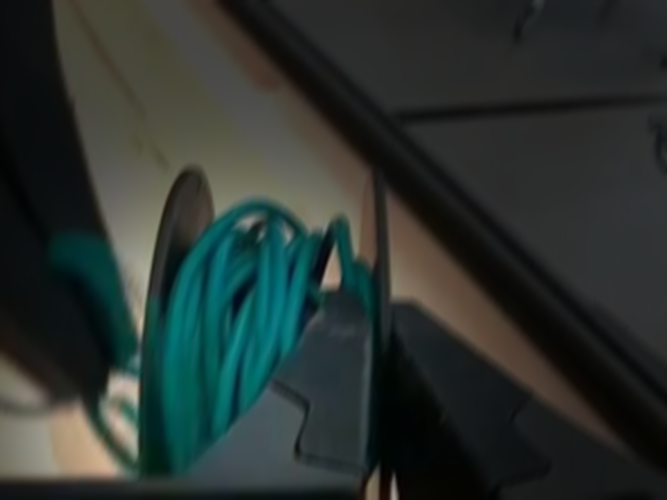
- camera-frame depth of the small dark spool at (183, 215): 0.4 ft.
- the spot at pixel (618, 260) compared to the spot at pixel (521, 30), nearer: The spot at pixel (618, 260).
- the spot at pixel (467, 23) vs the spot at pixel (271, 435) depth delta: 9.2 ft.
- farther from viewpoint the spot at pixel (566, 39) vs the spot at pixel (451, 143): The spot at pixel (566, 39).
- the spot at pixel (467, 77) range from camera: 8.0 ft.
